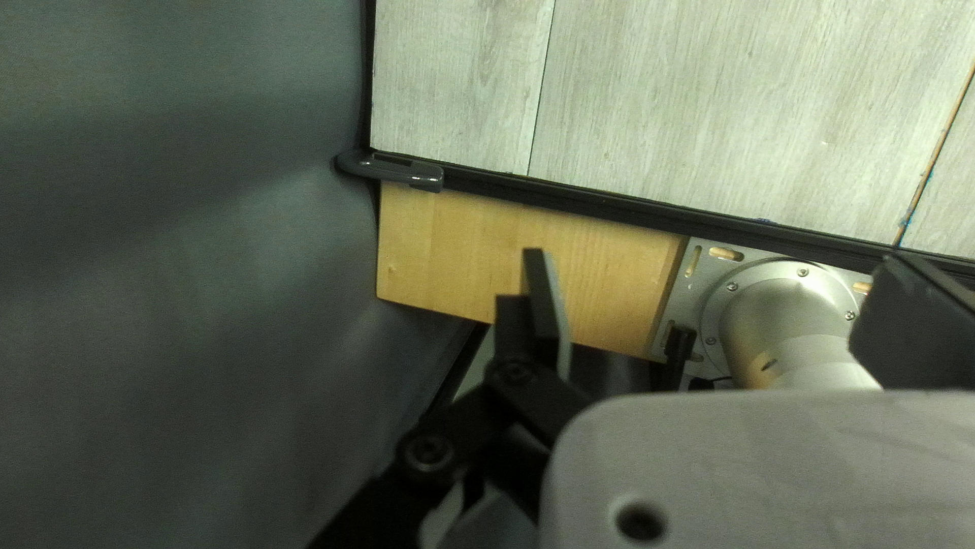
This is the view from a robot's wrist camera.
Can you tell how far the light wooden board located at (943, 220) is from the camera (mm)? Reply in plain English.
Relative to the camera, the light wooden board located at (943, 220) sits at a depth of 433 millimeters.
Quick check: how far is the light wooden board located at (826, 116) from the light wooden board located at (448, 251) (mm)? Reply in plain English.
A straight line from the light wooden board located at (826, 116) to the light wooden board located at (448, 251) would be 345 millimeters long.
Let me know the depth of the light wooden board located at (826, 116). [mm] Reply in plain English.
The light wooden board located at (826, 116) lies at roughly 428 millimeters from the camera.
